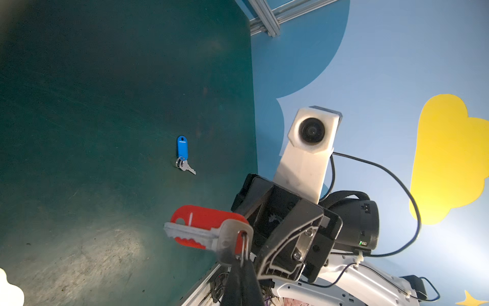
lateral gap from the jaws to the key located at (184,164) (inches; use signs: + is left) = +5
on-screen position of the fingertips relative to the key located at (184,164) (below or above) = below
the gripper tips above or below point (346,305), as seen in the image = above
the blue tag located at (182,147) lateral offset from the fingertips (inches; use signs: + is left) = +5
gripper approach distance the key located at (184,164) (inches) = 10
